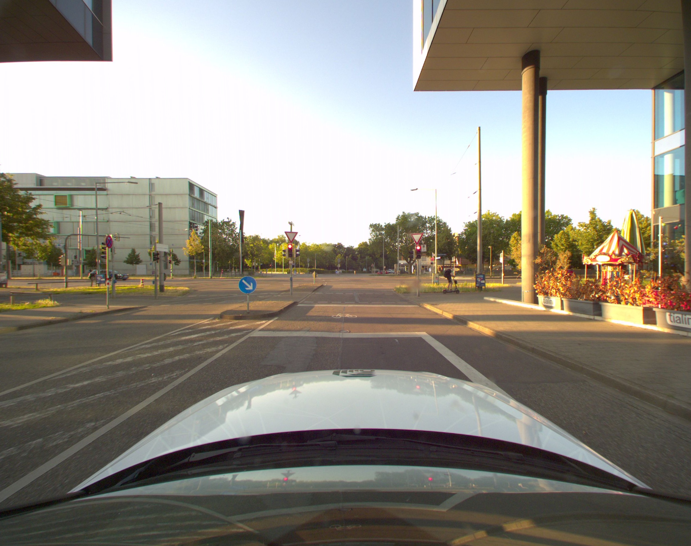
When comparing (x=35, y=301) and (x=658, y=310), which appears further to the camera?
(x=35, y=301)

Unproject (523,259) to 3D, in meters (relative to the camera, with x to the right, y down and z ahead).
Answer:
(7.60, -0.54, 11.35)

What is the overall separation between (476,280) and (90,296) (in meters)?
25.7

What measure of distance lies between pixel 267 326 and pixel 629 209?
15.6m

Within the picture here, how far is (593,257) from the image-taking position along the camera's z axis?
30.3 ft

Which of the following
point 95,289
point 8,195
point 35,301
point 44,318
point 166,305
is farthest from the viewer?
point 8,195

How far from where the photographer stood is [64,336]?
21.4 ft

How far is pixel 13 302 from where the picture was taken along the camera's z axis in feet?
43.1

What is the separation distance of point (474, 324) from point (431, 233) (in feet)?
217

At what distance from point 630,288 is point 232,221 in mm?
81086

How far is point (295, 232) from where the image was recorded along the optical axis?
1603 centimetres

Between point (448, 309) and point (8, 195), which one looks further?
point (8, 195)

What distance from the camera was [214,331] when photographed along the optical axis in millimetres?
6550

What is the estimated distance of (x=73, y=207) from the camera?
6994 cm

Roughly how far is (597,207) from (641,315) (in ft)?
82.5

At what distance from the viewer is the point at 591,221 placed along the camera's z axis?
23929 mm

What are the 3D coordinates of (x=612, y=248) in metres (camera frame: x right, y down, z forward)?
(9.13, -0.77, 9.00)

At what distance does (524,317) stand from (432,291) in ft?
35.1

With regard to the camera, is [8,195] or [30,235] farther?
[30,235]

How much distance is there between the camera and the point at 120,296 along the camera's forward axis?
54.0 ft

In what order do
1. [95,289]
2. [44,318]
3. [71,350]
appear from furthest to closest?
[95,289], [44,318], [71,350]

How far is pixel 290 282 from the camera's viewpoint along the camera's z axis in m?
29.9

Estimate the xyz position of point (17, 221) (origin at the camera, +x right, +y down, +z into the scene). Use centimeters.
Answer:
(-3104, -457, 2413)
